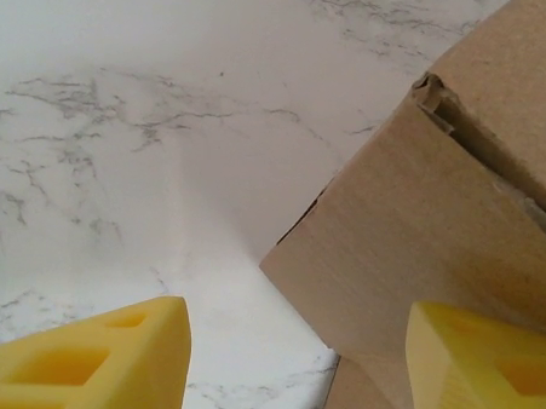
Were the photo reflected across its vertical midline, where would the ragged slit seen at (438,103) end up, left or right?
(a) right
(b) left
(b) left
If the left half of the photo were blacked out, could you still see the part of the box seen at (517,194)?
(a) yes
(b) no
(a) yes
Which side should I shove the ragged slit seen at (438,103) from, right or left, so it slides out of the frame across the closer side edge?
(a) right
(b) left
(b) left
